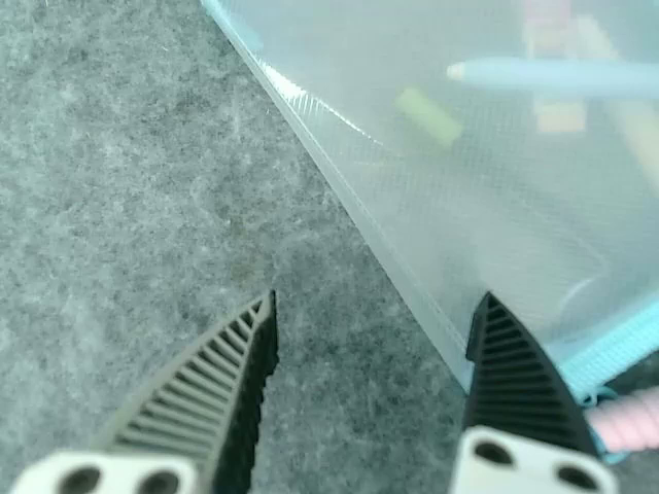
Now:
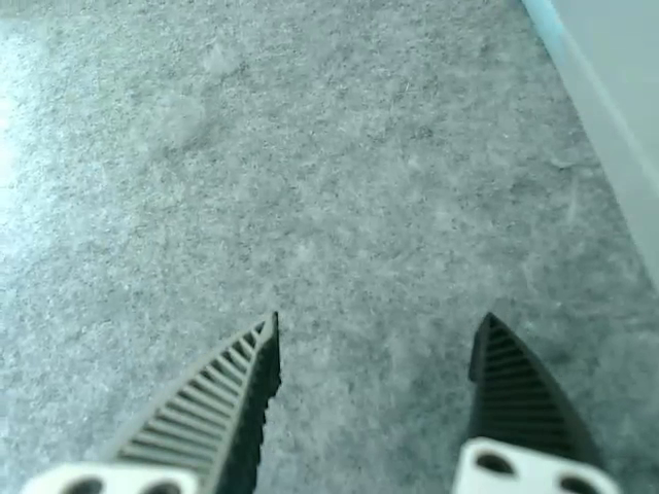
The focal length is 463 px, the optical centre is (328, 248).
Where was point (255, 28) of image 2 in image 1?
out of view
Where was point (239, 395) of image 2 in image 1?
on the gripper
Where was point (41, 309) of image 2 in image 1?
out of view
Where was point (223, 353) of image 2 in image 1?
on the gripper
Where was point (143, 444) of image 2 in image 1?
on the gripper
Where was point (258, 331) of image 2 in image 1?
on the gripper
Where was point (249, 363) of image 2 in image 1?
on the gripper
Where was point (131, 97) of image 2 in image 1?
out of view
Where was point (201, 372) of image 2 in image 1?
on the gripper
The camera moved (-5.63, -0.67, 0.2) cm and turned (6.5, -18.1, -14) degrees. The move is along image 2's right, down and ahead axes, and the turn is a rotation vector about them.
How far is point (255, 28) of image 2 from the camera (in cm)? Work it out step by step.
Same point in image 1: out of view, so can't triangulate
Depth ≈ 26.8 cm
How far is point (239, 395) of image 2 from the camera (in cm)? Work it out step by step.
Same point in image 1: it moves with the camera, so can't triangulate
Depth ≈ 9.4 cm
